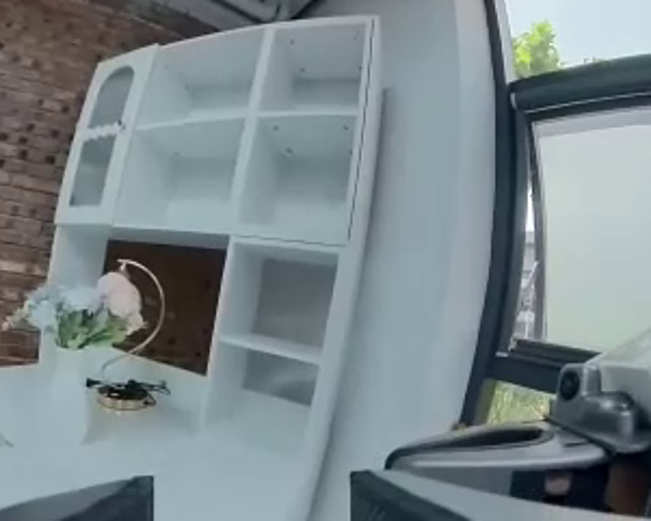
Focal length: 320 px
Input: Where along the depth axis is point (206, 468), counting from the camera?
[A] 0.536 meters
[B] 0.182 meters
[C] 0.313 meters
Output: A
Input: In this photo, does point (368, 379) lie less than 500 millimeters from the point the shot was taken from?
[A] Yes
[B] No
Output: B
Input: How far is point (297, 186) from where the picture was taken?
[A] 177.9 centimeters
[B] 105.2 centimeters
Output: B
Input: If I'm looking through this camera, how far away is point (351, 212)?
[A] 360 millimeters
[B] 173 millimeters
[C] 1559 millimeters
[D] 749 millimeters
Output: D
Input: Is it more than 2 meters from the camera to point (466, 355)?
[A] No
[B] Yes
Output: A
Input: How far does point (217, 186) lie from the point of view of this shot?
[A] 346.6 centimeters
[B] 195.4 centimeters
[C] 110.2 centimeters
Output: C
